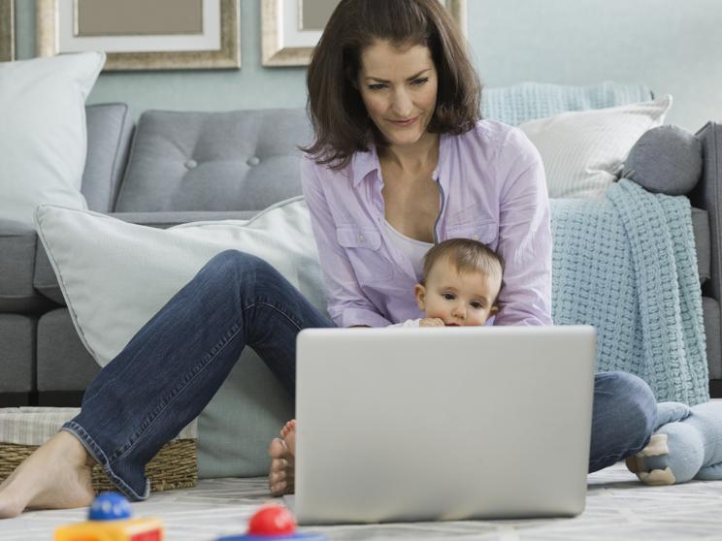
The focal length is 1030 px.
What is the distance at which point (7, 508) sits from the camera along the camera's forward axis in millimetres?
1312

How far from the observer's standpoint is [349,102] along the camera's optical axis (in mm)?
1724

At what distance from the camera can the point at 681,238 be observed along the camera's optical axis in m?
2.01

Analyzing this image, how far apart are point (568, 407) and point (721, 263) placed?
1.07m

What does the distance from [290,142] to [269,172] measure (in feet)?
0.53

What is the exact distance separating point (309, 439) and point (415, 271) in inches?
24.1

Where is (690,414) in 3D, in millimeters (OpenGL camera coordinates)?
(534, -234, -1662)

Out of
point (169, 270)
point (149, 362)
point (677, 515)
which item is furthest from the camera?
point (169, 270)

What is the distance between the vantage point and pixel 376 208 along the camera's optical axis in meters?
1.66

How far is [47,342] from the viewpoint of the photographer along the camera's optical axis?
203 cm

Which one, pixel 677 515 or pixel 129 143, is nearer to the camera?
pixel 677 515

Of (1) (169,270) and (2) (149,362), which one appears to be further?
(1) (169,270)

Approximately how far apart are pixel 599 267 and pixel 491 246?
494 millimetres

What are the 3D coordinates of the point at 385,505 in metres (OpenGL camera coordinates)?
(0.03, -0.26, -1.13)

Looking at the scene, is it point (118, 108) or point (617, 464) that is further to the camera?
point (118, 108)

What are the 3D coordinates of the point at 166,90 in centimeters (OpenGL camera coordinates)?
(-59, 54, -315)

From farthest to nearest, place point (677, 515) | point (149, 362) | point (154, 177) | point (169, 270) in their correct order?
point (154, 177) → point (169, 270) → point (149, 362) → point (677, 515)

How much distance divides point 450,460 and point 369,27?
78 cm

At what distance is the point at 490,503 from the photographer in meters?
1.13

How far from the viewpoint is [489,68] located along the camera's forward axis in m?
3.09

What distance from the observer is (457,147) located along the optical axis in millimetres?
1670

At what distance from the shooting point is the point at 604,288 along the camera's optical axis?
6.64 ft

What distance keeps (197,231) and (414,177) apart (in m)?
0.44
